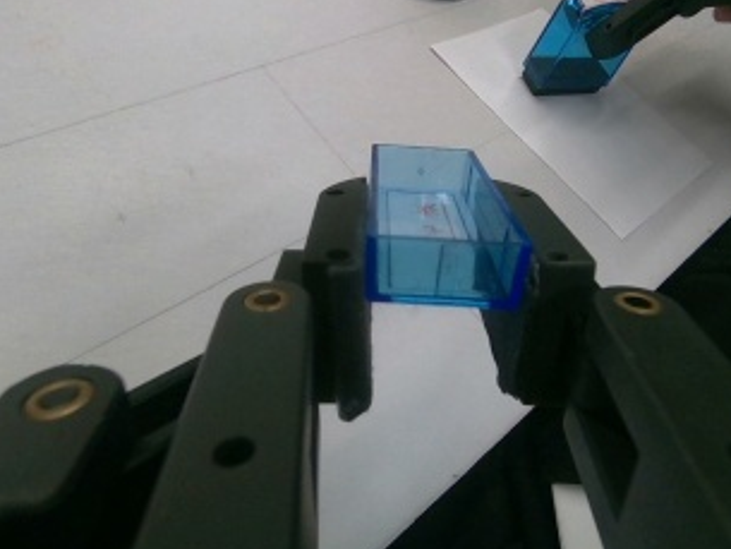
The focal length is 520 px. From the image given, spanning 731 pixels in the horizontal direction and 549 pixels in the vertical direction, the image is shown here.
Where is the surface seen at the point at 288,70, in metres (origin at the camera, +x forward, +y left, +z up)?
(0.258, 0.038, 0.101)

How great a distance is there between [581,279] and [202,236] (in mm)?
155

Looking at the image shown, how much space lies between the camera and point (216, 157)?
0.224m

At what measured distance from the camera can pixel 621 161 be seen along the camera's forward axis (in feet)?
0.928

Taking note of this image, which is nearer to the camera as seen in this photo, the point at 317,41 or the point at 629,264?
the point at 629,264

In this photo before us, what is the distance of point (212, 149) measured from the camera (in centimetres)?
22.5

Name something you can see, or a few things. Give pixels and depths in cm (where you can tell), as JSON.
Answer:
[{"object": "white paper sheet", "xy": [614, 147], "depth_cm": 28.7}, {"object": "clear blue rectangular cap", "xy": [444, 238]}, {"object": "stamp", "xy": [569, 49], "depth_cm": 26.8}]

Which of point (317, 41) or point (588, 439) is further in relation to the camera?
point (317, 41)

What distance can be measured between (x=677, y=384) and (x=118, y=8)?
284mm

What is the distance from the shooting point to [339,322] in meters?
0.085

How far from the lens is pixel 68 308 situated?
180 millimetres

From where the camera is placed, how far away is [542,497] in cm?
23.7

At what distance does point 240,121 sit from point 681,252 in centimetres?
22.7

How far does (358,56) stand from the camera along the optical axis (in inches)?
10.83

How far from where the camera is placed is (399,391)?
0.191 meters

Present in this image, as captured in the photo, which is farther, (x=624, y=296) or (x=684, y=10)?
(x=684, y=10)

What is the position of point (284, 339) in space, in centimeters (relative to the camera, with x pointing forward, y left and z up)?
(7.2, 1.1, -0.9)

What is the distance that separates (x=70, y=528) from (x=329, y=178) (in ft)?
0.631
